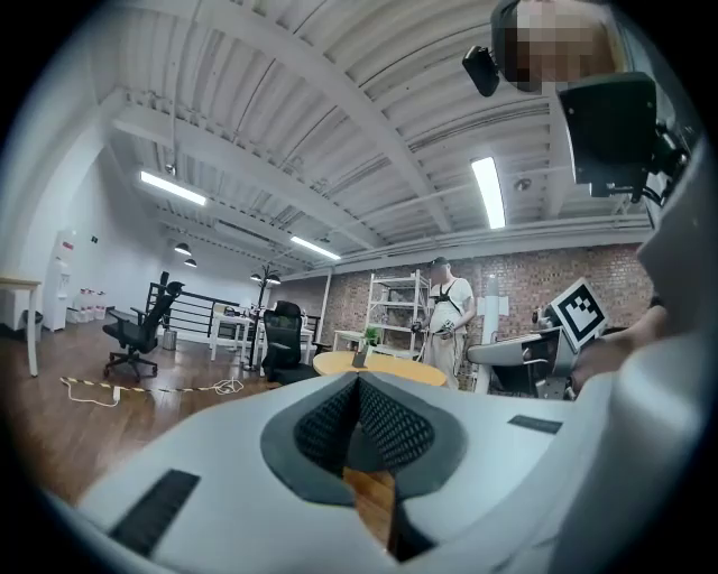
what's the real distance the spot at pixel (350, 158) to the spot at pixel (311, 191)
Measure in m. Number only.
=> 1.32
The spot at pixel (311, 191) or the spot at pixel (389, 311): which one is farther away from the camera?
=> spot at pixel (389, 311)
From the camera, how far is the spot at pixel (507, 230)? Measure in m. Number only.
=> 3.18
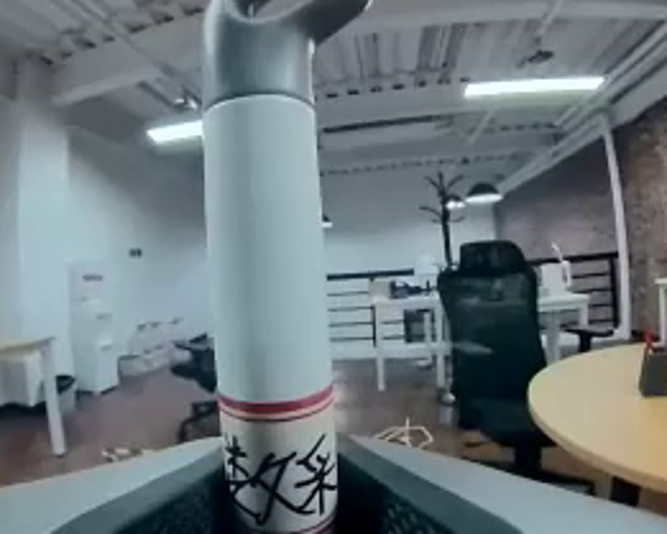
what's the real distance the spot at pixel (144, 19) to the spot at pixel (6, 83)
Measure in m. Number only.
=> 1.96
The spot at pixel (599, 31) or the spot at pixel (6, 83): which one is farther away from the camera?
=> spot at pixel (599, 31)
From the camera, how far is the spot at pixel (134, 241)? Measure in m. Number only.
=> 6.37
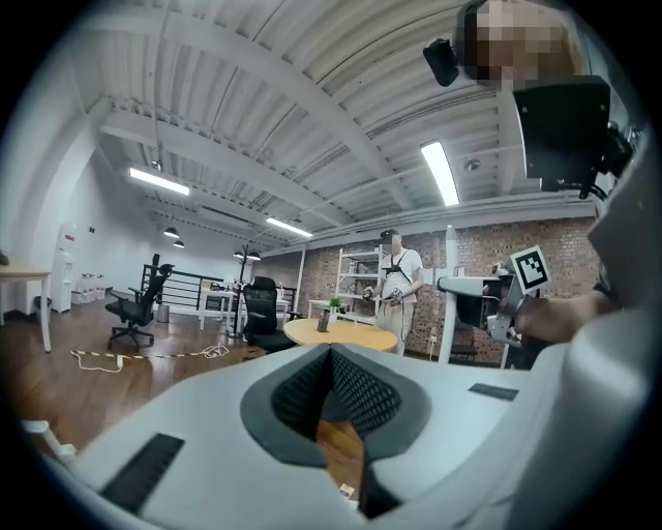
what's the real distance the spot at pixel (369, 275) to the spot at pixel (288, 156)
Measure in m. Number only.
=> 3.54
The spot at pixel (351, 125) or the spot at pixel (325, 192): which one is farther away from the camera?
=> spot at pixel (325, 192)
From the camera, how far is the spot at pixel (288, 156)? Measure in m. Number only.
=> 3.06
